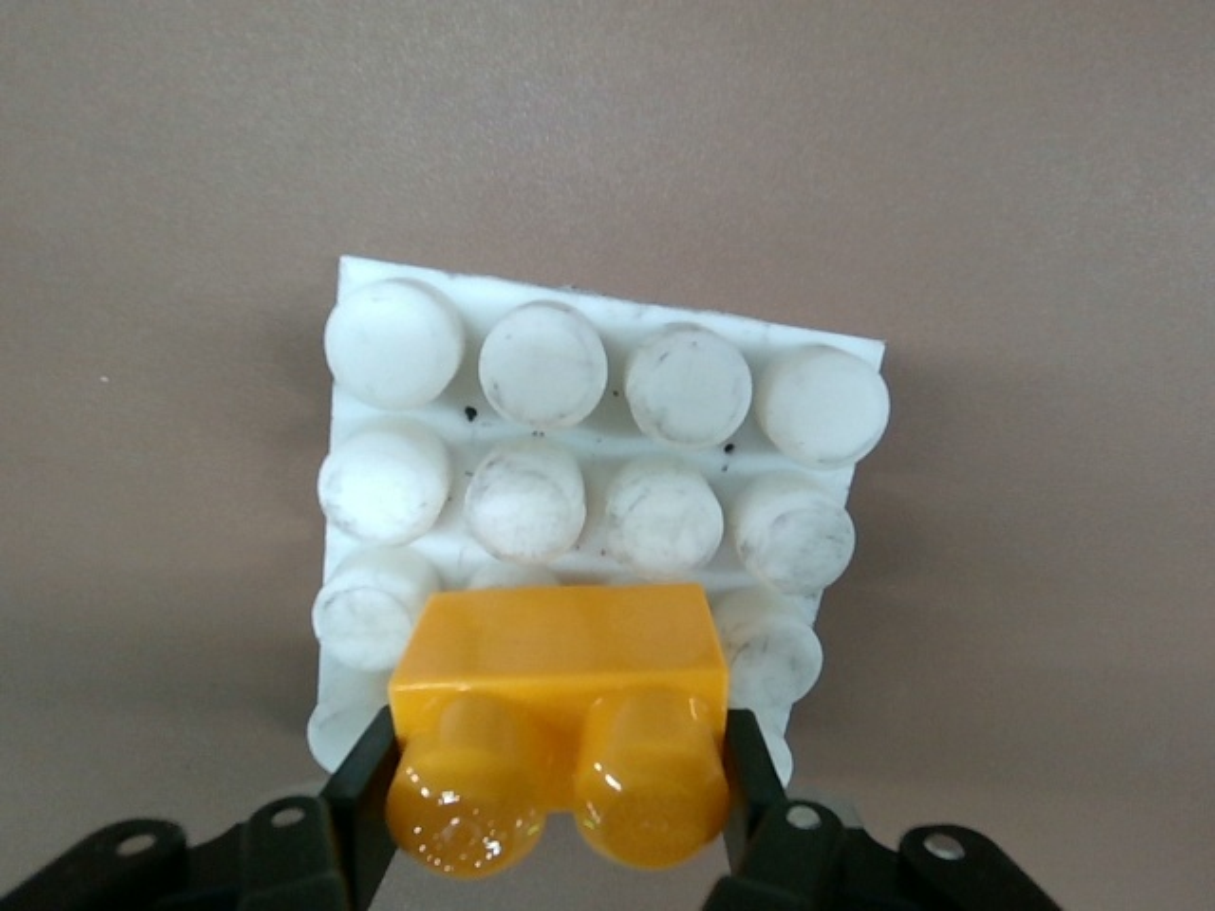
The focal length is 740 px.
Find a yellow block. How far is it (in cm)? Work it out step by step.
Location: (562, 731)
Opposite edges: (397, 735), (723, 727)
Span in pixels = sqrt((723 - 397)^2 + (735 - 727)^2) = 326 px
Actual span: about 6.1 cm
Distance from the camera = focal length * actual span / span in pixels = 740 * 6.1 / 326 = 13.8 cm
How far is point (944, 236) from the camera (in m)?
0.176
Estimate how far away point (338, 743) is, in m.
0.175
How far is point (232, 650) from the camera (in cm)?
19.3
